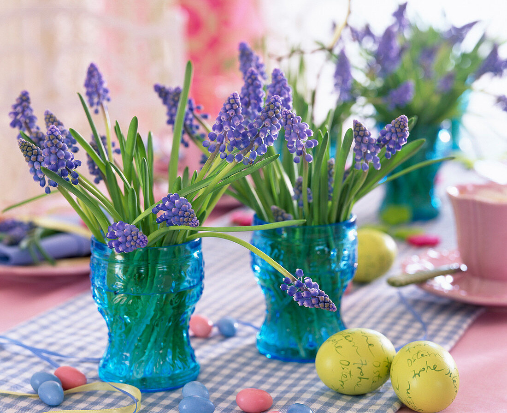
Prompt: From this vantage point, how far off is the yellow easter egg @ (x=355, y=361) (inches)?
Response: roughly 23.8 inches

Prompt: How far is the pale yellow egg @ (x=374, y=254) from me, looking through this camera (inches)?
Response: roughly 33.8 inches

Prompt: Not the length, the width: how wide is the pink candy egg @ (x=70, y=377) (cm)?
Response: roughly 1.7 centimetres

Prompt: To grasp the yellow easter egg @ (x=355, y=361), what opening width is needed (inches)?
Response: roughly 1.8 inches

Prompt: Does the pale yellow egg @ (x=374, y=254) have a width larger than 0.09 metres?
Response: nope

